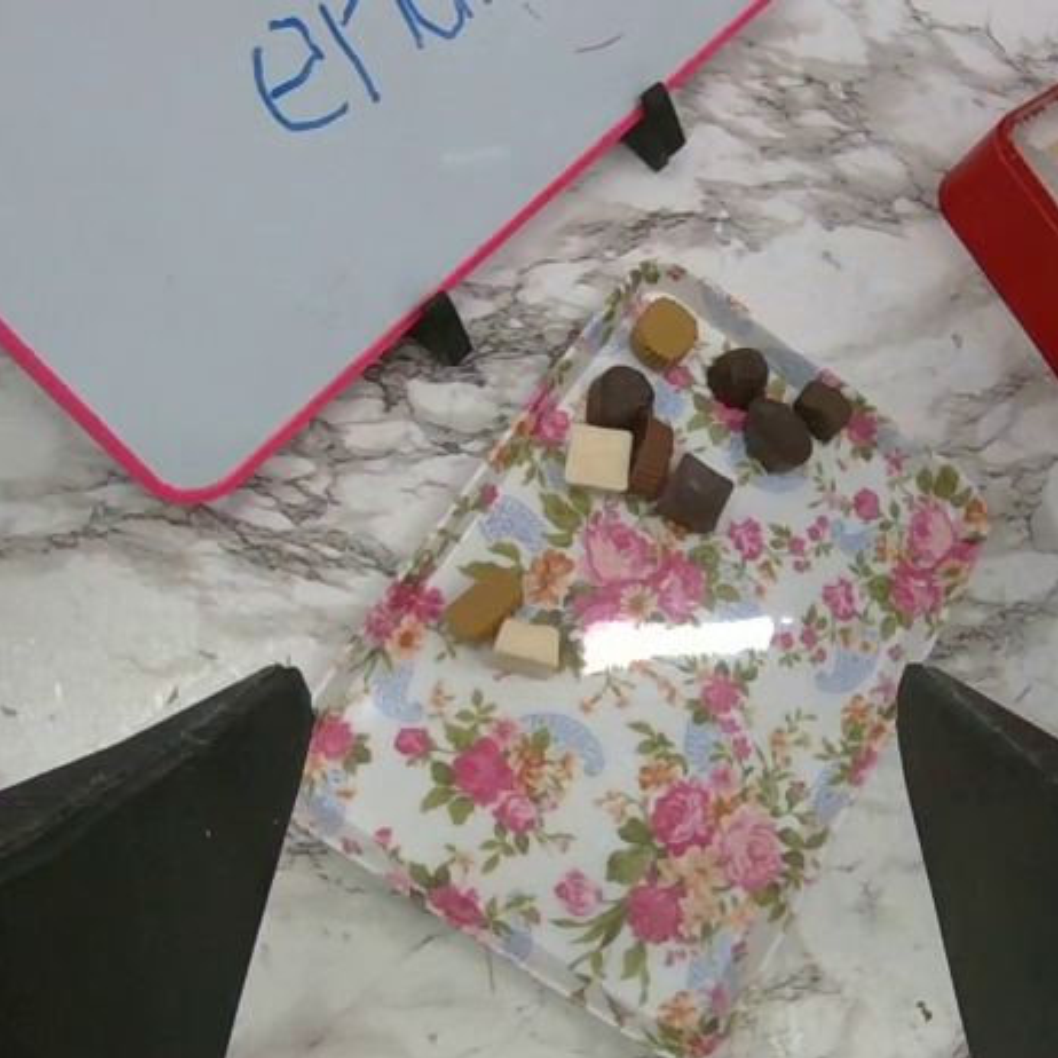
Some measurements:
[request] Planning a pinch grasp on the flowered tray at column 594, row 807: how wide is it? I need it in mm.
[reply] 213
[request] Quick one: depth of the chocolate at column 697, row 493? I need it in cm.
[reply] 43.1
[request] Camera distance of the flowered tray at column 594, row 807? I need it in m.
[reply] 0.412
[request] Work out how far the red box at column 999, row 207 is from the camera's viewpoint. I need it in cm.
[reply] 50.3
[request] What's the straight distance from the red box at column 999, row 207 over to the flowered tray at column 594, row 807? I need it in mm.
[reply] 358
